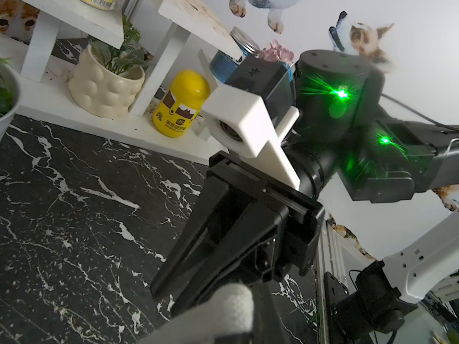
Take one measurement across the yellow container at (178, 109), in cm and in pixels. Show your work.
Physical span ≈ 13.0 cm
Edges: (162, 133), (199, 74)
Apparent span = sqrt((199 - 162)^2 + (133 - 74)^2) = 70 px
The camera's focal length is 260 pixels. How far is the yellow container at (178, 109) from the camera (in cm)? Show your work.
Distance = focal length * physical span / apparent span = 260 * 13.0 / 70 = 48.3 cm
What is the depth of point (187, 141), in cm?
57.0
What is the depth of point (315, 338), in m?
0.453
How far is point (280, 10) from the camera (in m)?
0.634
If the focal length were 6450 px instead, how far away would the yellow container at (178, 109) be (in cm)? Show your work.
Distance = focal length * physical span / apparent span = 6450 * 13.0 / 70 = 1197.9 cm
